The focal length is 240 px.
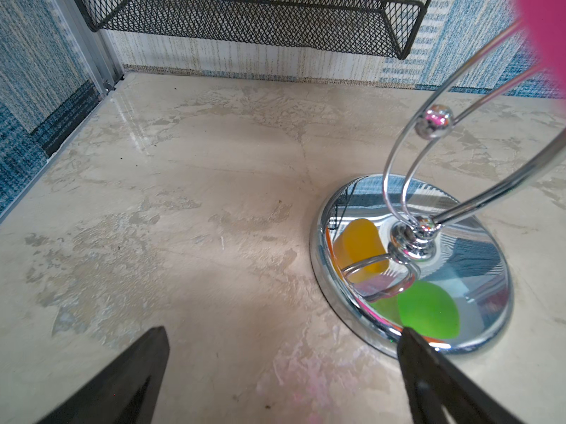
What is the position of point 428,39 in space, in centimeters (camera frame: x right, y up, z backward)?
(21.5, 24.0, -34.7)

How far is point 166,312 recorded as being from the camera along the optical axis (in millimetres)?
165

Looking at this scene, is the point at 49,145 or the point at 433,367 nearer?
the point at 433,367

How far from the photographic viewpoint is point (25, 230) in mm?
194

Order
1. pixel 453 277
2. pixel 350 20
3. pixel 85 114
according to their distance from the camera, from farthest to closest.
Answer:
1. pixel 85 114
2. pixel 350 20
3. pixel 453 277

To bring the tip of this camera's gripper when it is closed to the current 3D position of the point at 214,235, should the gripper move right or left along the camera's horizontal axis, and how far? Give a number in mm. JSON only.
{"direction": "left", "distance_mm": 57}

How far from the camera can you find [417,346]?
3.25 inches

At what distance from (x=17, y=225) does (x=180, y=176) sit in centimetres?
13.2

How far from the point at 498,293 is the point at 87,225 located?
1.046 ft

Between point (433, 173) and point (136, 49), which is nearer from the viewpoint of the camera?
point (433, 173)

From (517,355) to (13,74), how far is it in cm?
51.7

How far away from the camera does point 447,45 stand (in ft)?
1.15

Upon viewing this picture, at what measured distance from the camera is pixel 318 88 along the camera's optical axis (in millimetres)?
351

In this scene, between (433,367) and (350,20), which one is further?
(350,20)

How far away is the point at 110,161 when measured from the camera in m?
0.24

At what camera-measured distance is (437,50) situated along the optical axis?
357 mm

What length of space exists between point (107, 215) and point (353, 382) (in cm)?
22.5

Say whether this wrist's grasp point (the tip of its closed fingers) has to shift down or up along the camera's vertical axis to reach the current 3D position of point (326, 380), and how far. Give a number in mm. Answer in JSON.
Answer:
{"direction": "down", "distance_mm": 49}

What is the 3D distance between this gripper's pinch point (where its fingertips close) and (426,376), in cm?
5.0

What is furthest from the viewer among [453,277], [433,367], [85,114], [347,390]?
[85,114]

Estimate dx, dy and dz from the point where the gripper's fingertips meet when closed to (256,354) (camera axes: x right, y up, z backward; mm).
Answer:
(-17, -37, -57)

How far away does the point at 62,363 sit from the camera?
0.476 ft

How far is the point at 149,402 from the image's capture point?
86mm

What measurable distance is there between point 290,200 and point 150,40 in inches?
13.09

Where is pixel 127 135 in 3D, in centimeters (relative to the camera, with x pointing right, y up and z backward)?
(-17.7, 8.2, -26.8)

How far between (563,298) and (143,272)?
0.33 meters

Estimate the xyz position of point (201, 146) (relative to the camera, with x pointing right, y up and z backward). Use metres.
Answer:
(-0.092, 0.070, -0.265)
